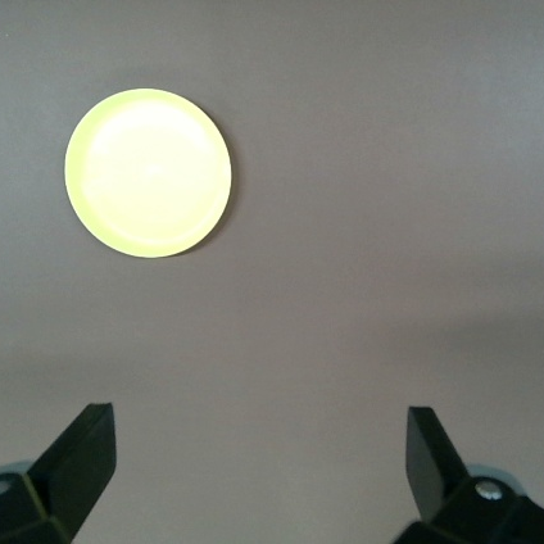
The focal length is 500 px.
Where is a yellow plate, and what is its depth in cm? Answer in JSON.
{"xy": [146, 155], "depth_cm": 55.8}
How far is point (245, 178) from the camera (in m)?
0.562
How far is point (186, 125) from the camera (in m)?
0.552
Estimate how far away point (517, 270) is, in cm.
56.6
